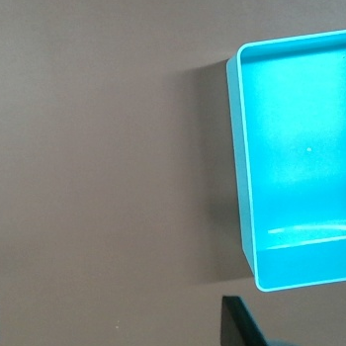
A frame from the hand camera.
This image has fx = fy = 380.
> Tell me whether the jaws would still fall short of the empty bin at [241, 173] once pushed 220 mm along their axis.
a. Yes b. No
a
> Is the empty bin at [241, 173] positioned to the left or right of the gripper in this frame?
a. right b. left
a
